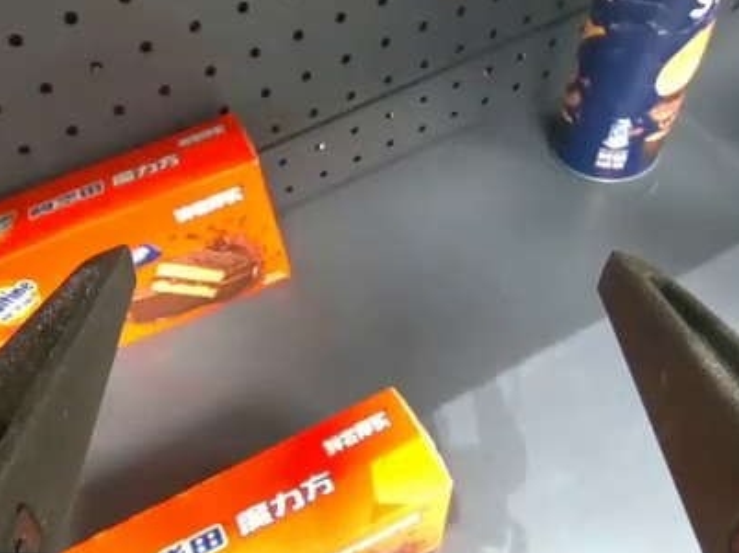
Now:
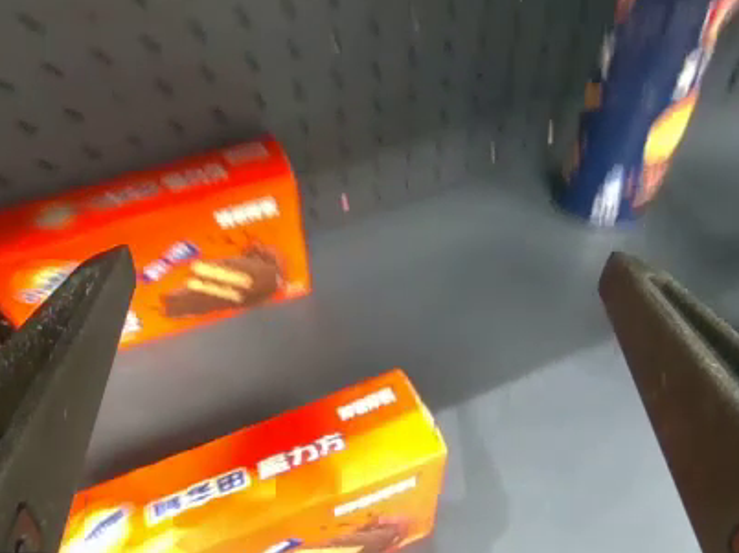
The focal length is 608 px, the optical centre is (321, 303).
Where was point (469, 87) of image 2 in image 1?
[451, 29]
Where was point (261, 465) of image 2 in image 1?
[240, 519]
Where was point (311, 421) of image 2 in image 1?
[294, 460]
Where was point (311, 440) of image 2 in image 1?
[295, 483]
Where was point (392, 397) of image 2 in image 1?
[386, 422]
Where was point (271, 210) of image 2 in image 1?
[235, 196]
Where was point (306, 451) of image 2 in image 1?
[290, 497]
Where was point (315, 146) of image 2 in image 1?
[282, 114]
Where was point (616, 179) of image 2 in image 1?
[625, 120]
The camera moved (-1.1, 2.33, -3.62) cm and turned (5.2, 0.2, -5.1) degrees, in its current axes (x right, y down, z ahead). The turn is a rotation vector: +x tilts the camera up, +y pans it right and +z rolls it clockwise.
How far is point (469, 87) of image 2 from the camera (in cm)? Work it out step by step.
Match in image 1: (451, 29)
Lens distortion: small
With the camera's turn undone = (451, 29) rotated by (-5.2, -0.2, 5.1) degrees = (465, 105)
Shift in y = 105 - 87 = 18 px
Pixels from centre = 105 - 303 = -198 px
Depth = (focal length * move down - pixels from centre * move ahead) / shift = (608 * 2.33 - (-198) * (-3.62)) / 18 = (1416.64 - 716.76) / 18 = 699.88 / 18 = 38.9 cm
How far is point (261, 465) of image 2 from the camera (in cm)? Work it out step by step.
Match in image 1: (240, 519)
Lens distortion: small
With the camera's turn undone = (240, 519) rotated by (-5.2, -0.2, 5.1) degrees = (213, 575)
Shift in y = 575 - 465 = 110 px
Pixels from centre = 575 - 303 = 272 px
Depth = (focal length * move down - pixels from centre * move ahead) / shift = (608 * 2.33 - 272 * (-3.62)) / 110 = (1416.64 - (-984.64)) / 110 = 2401.28 / 110 = 21.8 cm
